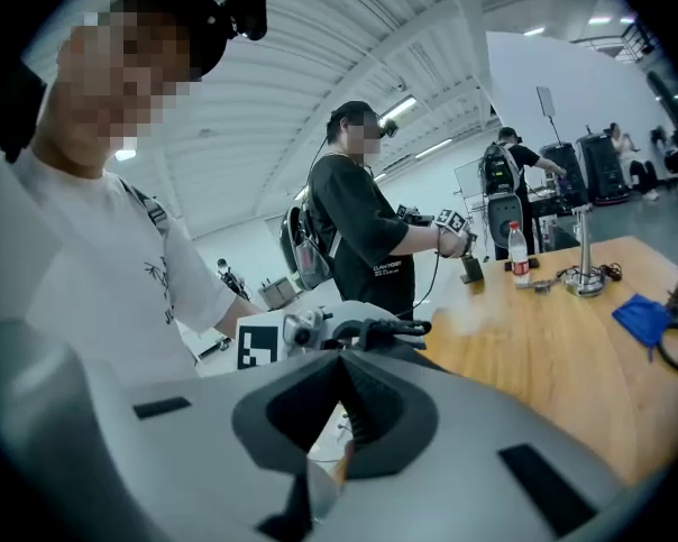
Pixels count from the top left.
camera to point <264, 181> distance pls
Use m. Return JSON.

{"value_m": 3.051}

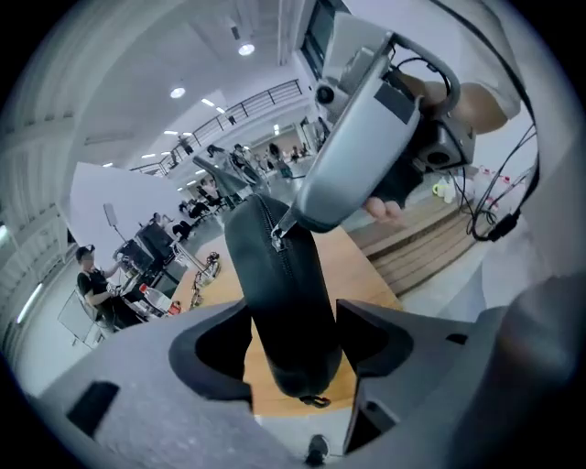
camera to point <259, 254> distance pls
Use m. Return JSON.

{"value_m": 0.089}

